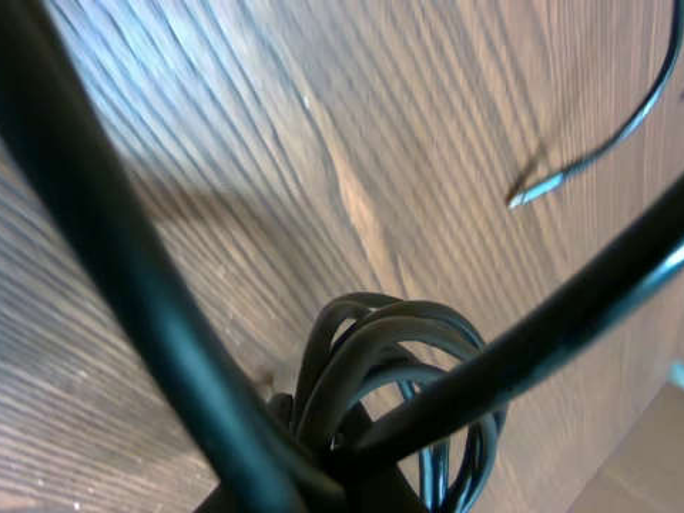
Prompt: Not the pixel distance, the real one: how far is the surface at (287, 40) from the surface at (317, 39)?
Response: 0.4 inches

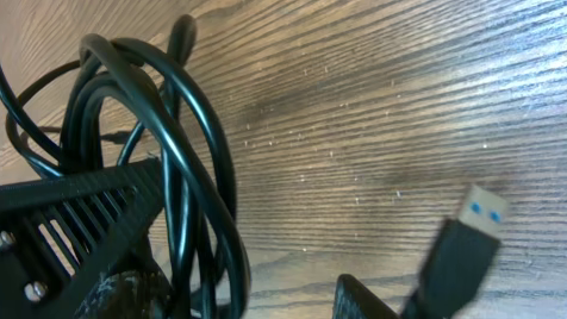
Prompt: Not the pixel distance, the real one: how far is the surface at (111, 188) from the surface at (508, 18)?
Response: 6.4 inches

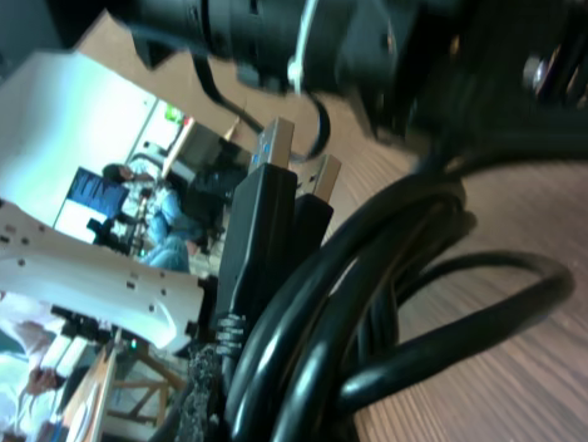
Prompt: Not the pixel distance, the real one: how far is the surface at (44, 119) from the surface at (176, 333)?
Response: 146.0 inches

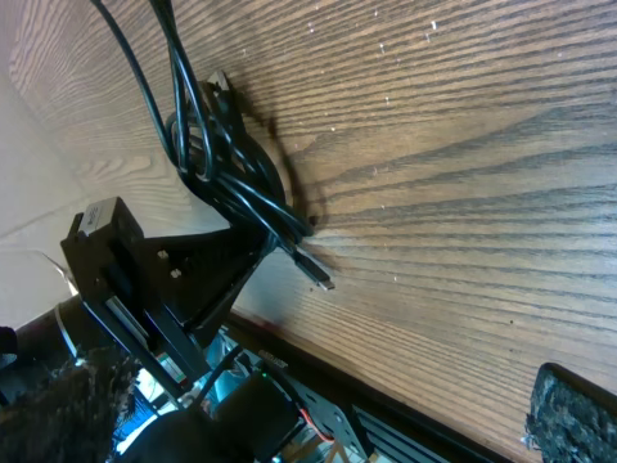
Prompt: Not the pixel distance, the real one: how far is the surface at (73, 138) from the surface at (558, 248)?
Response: 25.3 inches

